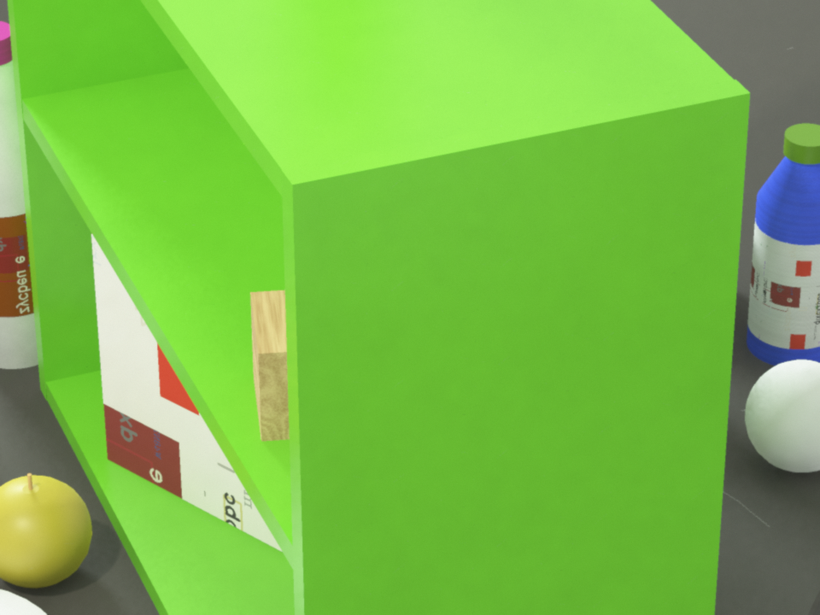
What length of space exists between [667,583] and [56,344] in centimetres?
53.9

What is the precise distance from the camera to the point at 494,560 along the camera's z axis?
1.408 m

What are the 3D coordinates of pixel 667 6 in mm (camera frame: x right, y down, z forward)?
(207, -242, 2342)

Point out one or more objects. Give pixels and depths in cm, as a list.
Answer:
- ball (787, 416): 175.9 cm

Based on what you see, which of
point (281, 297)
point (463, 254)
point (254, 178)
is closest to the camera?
point (463, 254)

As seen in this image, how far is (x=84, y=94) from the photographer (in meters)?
1.756

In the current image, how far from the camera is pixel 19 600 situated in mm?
1667

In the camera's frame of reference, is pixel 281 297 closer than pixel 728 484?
Yes

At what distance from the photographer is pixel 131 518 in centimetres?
173.8

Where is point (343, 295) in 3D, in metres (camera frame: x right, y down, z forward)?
(-0.029, -0.005, 1.294)

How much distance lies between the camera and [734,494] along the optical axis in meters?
1.781

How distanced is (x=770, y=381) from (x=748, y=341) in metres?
0.144

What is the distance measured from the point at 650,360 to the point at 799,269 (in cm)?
49.7

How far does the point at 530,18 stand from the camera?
1.387 m

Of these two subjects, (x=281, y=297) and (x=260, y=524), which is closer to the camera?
(x=281, y=297)

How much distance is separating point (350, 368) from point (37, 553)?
41.5 cm

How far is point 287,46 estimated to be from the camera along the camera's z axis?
1.363m

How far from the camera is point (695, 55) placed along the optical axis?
1.355 metres
